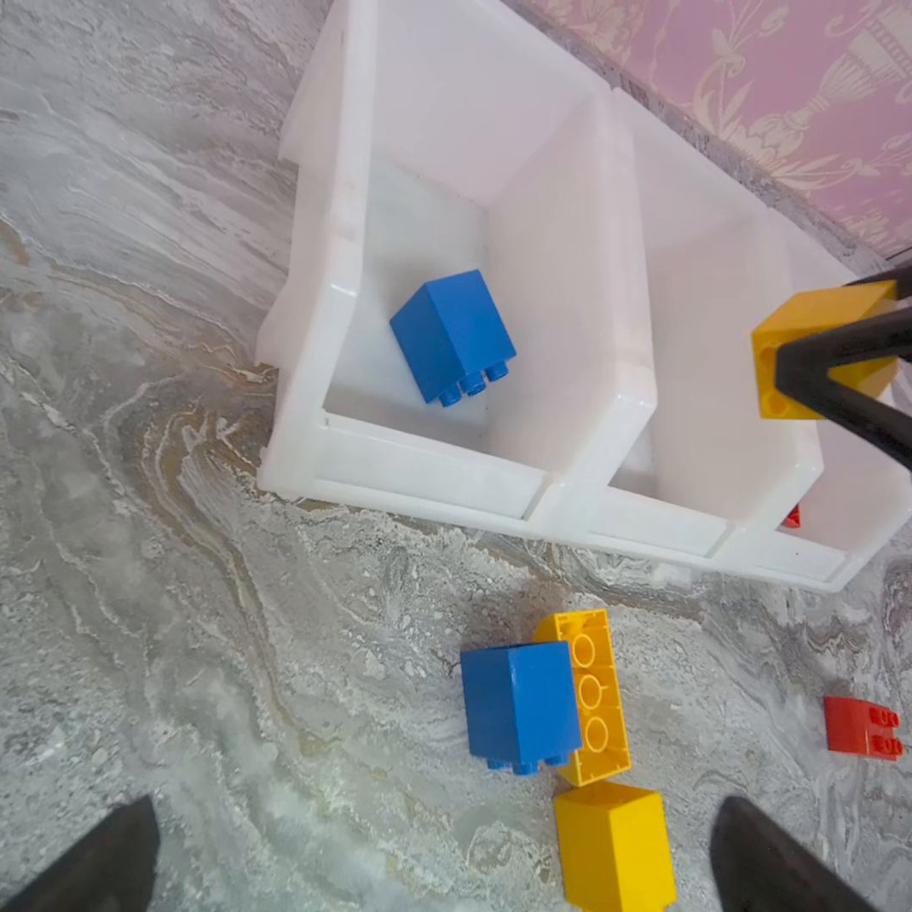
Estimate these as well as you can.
Please work out how wide the blue lego @ (x=449, y=328) is. Answer in centimetres. Digits only. 4
Quick one: depth of the yellow cube @ (x=608, y=818)? Answer in centimetres. Digits only. 22
